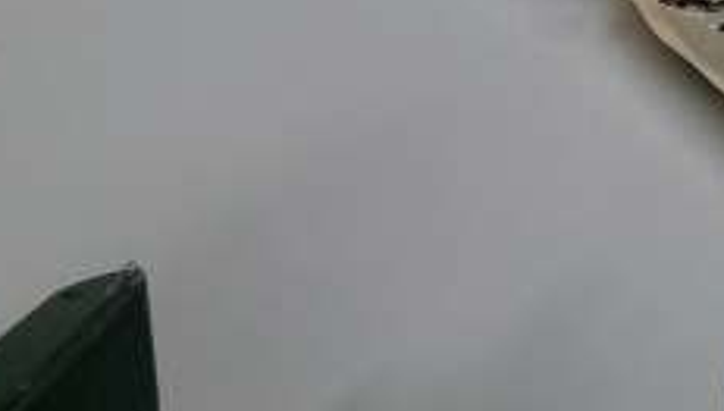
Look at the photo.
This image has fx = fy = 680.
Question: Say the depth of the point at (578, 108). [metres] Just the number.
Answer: 0.180

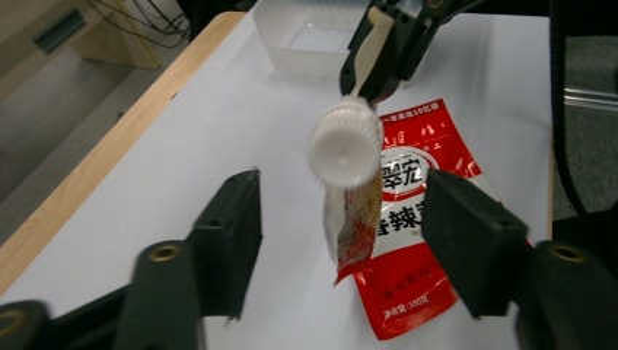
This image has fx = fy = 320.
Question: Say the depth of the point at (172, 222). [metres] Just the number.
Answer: 0.356

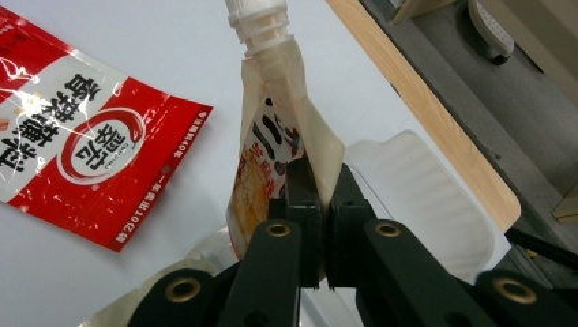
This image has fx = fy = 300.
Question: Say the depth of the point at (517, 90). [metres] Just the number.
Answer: 1.541

